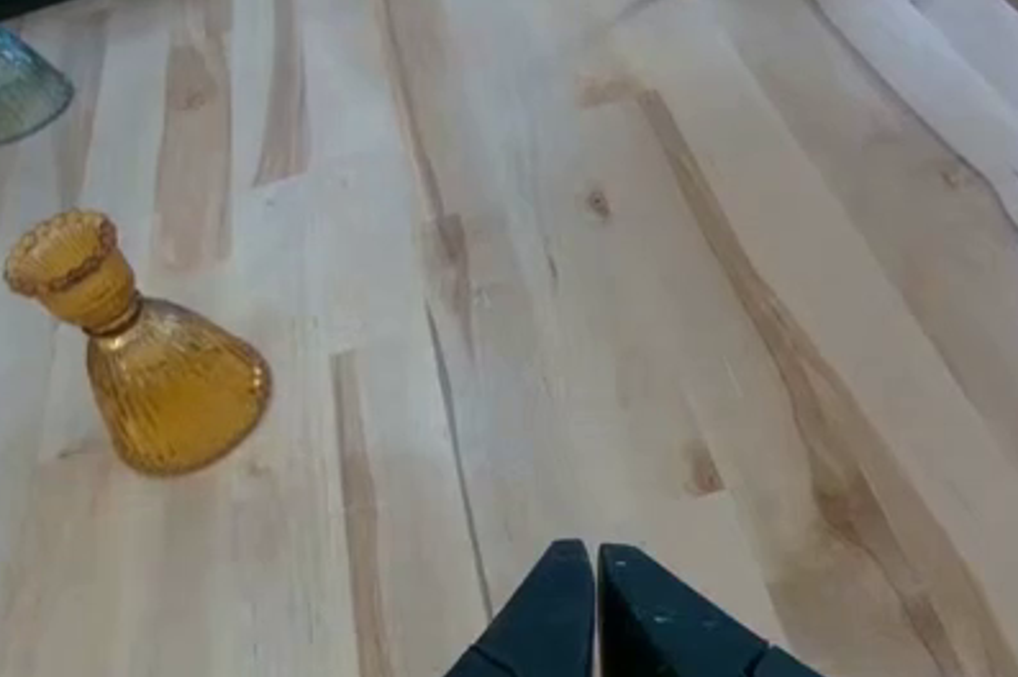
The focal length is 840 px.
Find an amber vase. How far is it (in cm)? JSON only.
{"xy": [178, 375], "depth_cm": 31.3}
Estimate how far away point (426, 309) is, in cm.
35.3
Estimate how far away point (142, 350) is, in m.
0.306
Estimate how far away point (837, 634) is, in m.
0.246
